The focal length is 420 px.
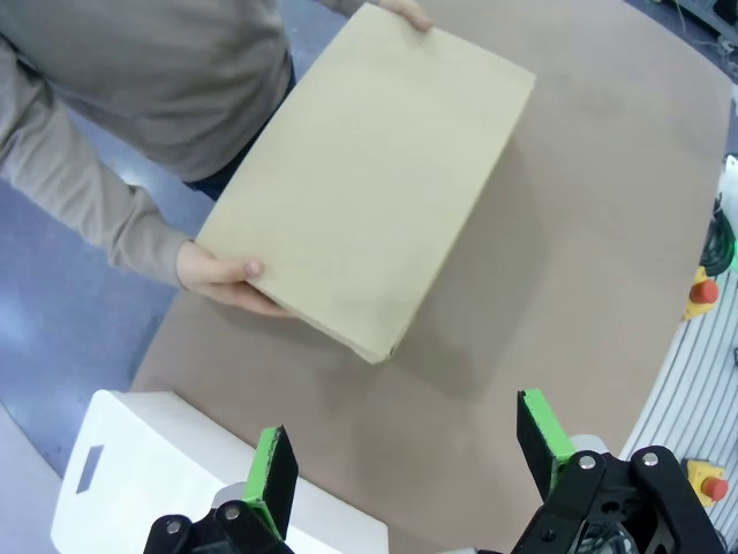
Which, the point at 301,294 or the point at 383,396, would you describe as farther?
the point at 383,396

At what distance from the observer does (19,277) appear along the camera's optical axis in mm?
1617

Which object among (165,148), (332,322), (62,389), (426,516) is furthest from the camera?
(62,389)

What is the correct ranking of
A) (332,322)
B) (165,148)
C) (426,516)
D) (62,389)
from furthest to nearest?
1. (62,389)
2. (165,148)
3. (426,516)
4. (332,322)

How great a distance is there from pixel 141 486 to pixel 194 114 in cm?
52.9

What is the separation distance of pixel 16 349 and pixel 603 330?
2372 mm

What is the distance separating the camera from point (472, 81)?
39.4cm

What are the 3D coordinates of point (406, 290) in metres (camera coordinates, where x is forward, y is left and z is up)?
(0.368, -0.033, -0.006)

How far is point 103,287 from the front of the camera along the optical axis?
1566 mm

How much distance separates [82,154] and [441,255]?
15.15 inches

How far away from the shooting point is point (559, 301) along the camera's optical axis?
474 mm

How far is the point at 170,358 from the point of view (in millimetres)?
501

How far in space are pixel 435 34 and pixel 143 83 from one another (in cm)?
35.3

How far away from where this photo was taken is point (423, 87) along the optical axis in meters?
0.397

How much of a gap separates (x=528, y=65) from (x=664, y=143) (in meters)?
0.238

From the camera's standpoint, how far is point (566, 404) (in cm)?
45.7

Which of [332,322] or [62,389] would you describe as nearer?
[332,322]

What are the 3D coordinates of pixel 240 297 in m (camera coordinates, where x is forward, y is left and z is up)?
(0.387, 0.123, -0.013)

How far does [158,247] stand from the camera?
37.1 centimetres

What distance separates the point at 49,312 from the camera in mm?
1575

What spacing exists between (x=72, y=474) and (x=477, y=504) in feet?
1.581

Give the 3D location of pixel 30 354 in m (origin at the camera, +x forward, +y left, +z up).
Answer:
(1.556, 1.665, -0.351)

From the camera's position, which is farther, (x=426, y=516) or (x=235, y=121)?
(x=235, y=121)
